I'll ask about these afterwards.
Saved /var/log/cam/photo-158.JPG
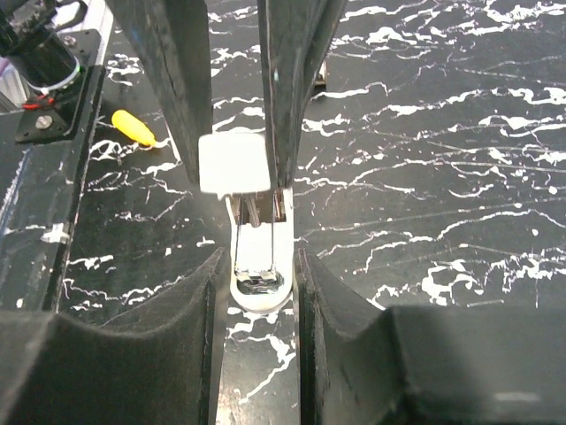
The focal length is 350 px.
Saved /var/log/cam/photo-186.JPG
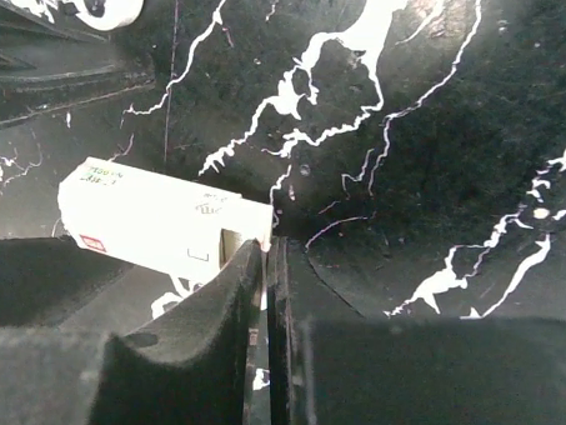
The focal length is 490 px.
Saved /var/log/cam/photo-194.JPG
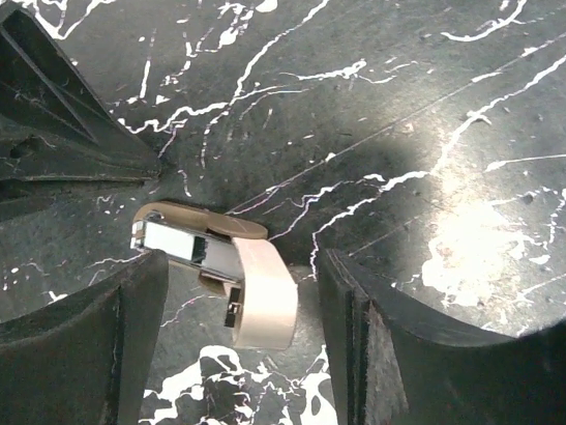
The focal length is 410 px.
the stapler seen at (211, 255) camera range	154 millimetres.
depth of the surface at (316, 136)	173 millimetres.
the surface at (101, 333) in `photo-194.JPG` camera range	80 millimetres.
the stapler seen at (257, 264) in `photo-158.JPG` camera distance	141 millimetres.
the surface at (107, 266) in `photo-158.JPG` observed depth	313 millimetres.
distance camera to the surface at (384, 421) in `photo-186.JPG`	35 millimetres.
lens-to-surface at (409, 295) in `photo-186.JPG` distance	141 millimetres.
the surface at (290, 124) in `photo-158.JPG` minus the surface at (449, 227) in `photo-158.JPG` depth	-201 millimetres.
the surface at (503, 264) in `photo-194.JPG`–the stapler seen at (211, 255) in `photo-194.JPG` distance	113 millimetres.
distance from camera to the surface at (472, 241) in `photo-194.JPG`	163 millimetres.
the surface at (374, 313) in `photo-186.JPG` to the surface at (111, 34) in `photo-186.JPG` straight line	122 millimetres.
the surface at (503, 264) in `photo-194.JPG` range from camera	161 millimetres.
